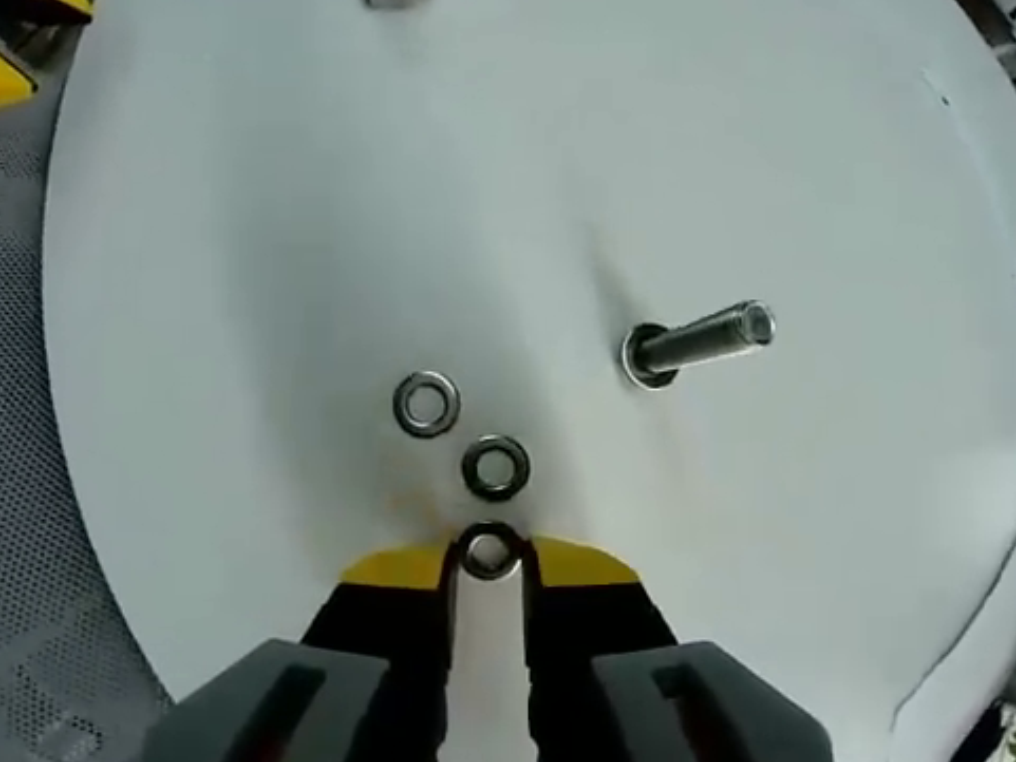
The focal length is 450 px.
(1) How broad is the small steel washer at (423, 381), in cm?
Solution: Close to 1.9 centimeters.
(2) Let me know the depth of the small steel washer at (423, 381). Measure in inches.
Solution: It's about 5.1 inches away.
